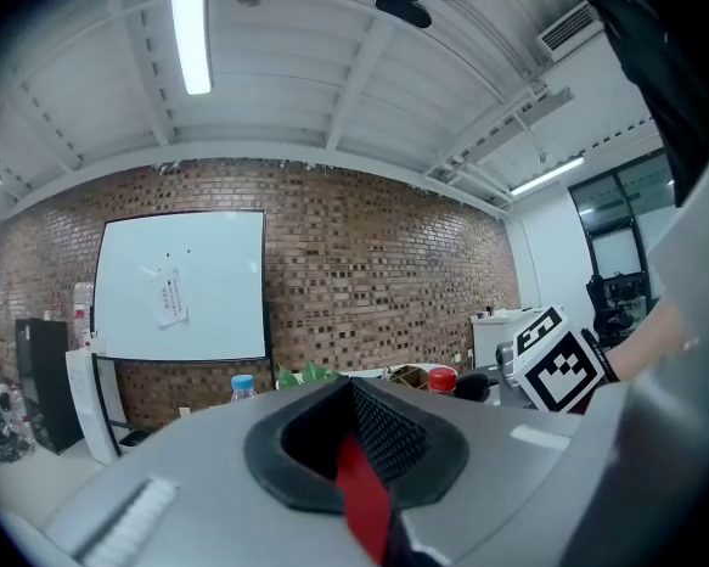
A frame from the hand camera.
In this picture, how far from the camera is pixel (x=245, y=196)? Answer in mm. 1321 millimetres
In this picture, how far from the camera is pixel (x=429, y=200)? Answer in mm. 2209 millimetres
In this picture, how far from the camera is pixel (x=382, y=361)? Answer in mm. 1539 millimetres
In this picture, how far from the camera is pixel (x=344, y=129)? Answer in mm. 1680 millimetres
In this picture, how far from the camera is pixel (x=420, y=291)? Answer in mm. 1840 millimetres
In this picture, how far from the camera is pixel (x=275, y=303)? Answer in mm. 1284 millimetres
